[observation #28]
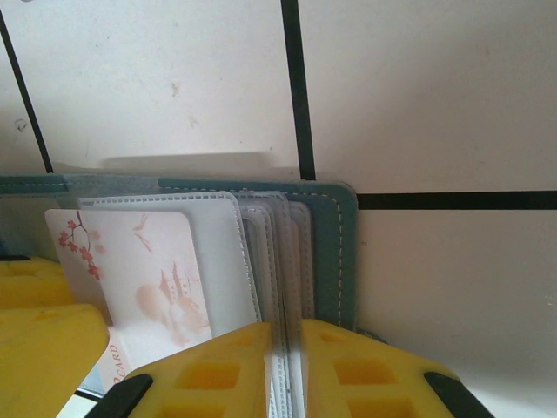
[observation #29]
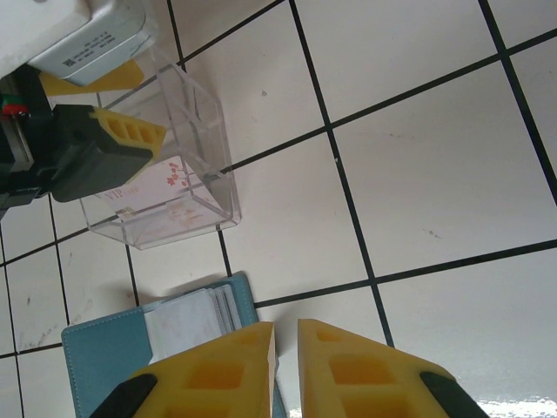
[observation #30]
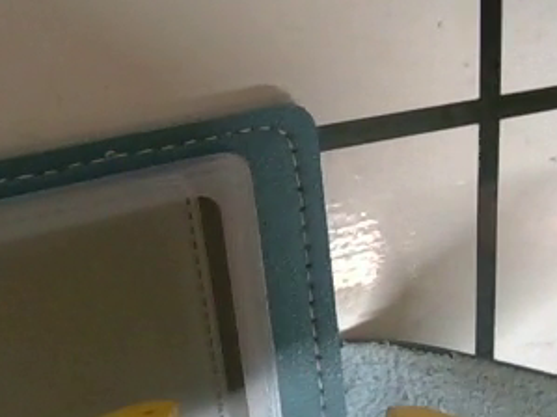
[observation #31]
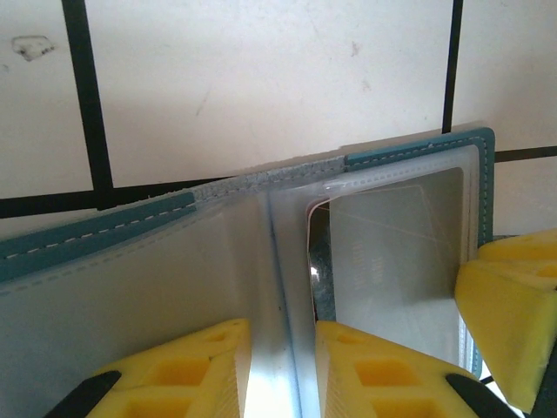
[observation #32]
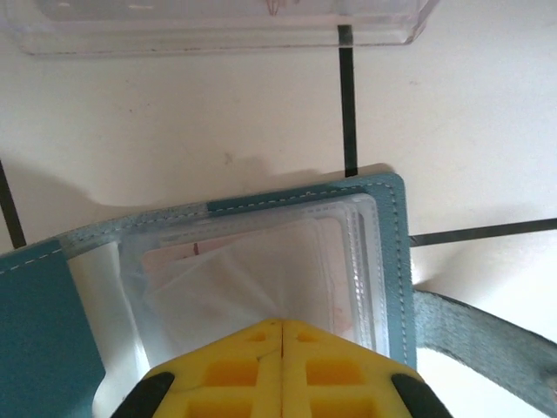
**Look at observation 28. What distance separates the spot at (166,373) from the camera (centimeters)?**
The distance from the camera to the spot at (166,373) is 6 centimetres.

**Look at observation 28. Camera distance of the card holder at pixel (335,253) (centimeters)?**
The card holder at pixel (335,253) has a depth from the camera of 9 centimetres.

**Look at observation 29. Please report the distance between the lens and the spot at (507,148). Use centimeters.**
The depth of the spot at (507,148) is 18 centimetres.

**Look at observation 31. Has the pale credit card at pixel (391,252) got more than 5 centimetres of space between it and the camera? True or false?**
true

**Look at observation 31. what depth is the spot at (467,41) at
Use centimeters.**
The depth of the spot at (467,41) is 10 centimetres.

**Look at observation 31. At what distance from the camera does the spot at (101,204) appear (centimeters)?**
The distance from the camera to the spot at (101,204) is 7 centimetres.

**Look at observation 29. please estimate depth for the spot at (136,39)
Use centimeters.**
The distance between the camera and the spot at (136,39) comes out to 13 centimetres.

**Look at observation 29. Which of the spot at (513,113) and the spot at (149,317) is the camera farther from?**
Comparing the spot at (513,113) with the spot at (149,317), the object at greater depth is the spot at (149,317).

